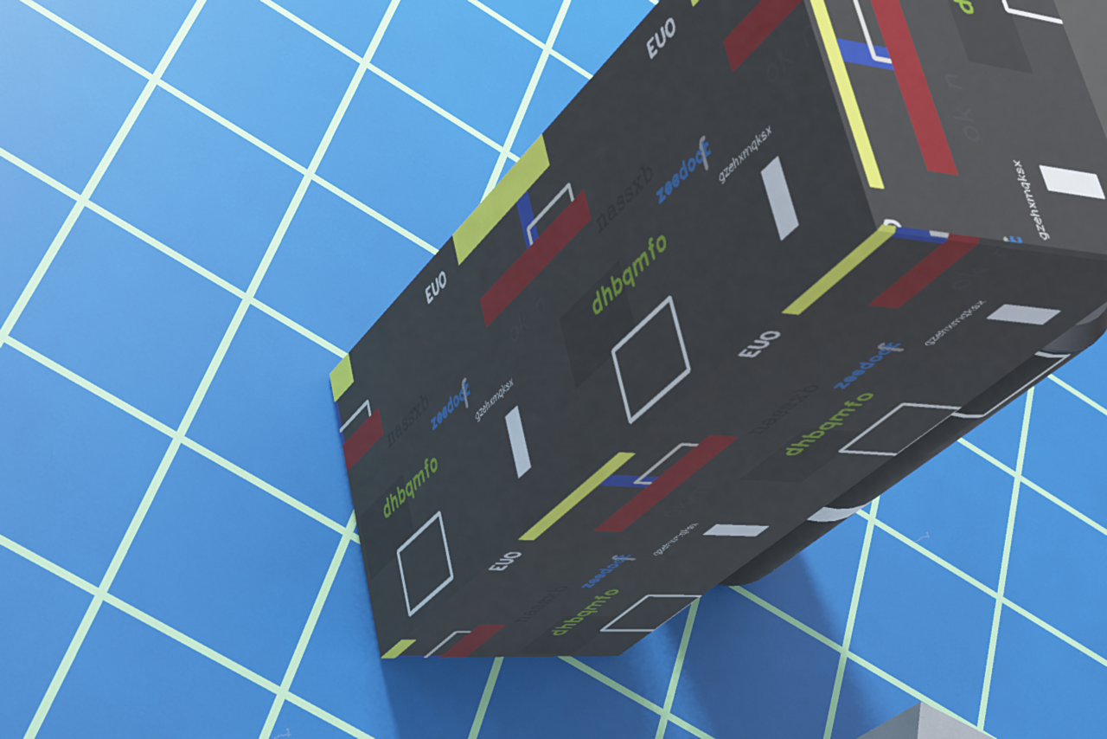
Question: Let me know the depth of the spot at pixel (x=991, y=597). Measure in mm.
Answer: 594 mm

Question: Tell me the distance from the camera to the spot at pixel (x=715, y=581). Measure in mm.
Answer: 482 mm

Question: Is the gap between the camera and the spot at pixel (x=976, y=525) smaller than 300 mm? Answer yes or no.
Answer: no

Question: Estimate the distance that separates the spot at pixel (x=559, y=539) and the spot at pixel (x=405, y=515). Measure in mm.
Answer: 51 mm

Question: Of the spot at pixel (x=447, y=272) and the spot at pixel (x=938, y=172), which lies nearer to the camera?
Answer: the spot at pixel (x=938, y=172)

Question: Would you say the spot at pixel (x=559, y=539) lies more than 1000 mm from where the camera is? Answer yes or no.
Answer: no

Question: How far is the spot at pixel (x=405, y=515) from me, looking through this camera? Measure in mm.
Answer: 476 mm

